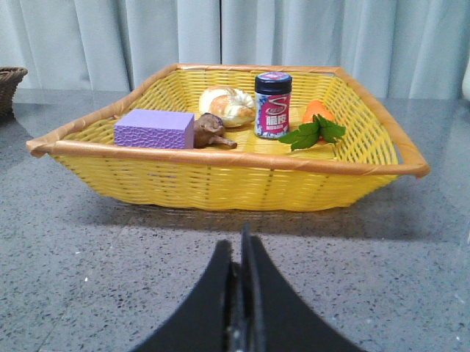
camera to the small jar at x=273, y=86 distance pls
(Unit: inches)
17.5 in

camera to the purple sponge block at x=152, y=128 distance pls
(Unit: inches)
11.9 in

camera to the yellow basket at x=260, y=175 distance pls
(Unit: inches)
10.2 in

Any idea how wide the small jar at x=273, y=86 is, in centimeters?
4.1 cm

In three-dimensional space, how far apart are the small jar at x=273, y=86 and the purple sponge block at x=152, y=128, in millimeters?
196 mm

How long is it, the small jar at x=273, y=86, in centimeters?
8.4 cm

